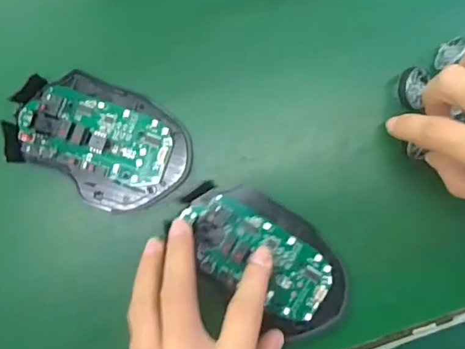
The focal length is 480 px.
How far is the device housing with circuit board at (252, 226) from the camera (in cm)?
29.4
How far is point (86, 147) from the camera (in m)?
0.297
